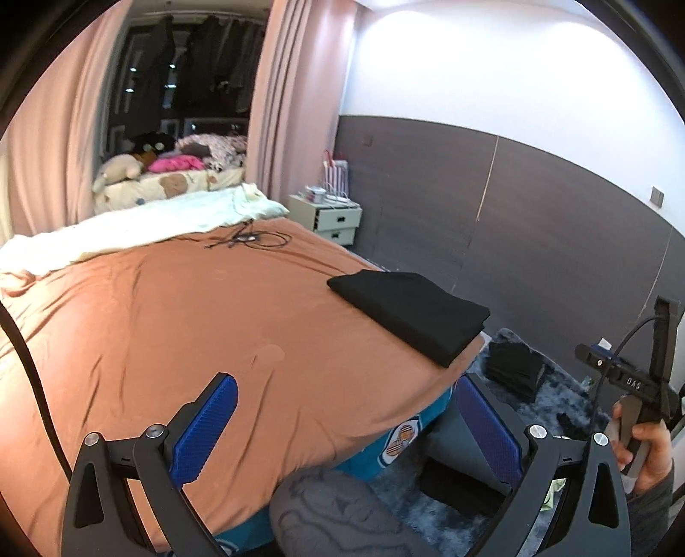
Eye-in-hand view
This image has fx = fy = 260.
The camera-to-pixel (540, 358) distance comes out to 1211 millimeters.
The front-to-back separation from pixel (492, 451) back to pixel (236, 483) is 202 millimeters.
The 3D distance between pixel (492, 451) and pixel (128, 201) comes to 1930 millimeters.
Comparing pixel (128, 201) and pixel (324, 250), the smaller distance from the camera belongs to pixel (324, 250).
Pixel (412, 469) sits 697 millimeters from the camera.
